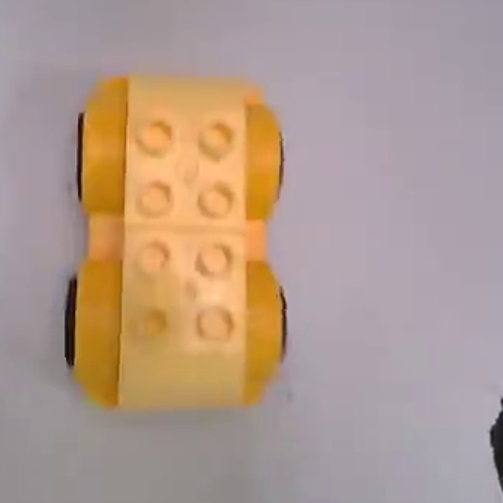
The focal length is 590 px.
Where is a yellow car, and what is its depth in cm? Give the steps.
Position in the image: (185, 243)
Endpoints: (175, 77), (175, 407)
Size in pixels = 407 - 77 = 330 px
Physical size ~ 9.0 cm
Distance from the camera = focal length * physical size / size in pixels = 590 * 9.0 / 330 = 16.1 cm
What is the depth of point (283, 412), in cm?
18.9
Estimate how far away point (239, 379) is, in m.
0.157
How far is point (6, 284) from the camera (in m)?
0.181
